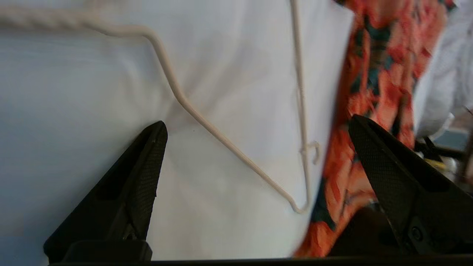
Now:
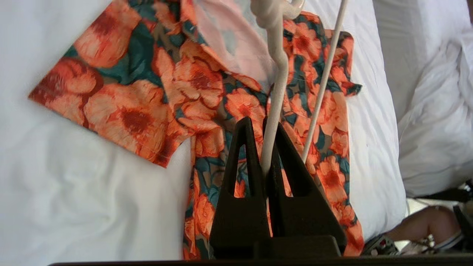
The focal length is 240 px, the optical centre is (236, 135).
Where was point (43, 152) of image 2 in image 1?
out of view
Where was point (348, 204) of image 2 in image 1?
[412, 131]
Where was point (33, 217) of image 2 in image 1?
[238, 11]
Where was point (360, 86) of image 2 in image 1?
[453, 8]
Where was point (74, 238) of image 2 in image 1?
[267, 80]
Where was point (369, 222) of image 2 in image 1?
hidden
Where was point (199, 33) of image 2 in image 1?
out of view
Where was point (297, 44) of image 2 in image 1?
out of view
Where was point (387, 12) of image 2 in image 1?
out of view
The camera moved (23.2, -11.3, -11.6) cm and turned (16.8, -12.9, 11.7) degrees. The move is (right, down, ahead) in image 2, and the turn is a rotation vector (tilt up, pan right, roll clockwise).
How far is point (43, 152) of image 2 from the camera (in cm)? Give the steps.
In image 1: out of view, so can't triangulate
Estimated depth: about 26.2 cm
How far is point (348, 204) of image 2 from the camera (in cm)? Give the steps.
In image 1: (412, 131)
Lens distortion: small
Corrected for the turn = (412, 131) rotated by (-16.8, 12.9, -11.7) degrees = (520, 158)
Disparity in x = 520 - 348 = 172 px
Pixels from centre = 520 - 236 = 284 px
Depth = (focal length * move right - pixels from centre * move ahead) / disparity = (240 * 23.2 - 284 * (-11.6)) / 172 = (5568 - (-3294.4)) / 172 = 8862.4 / 172 = 51.5 cm
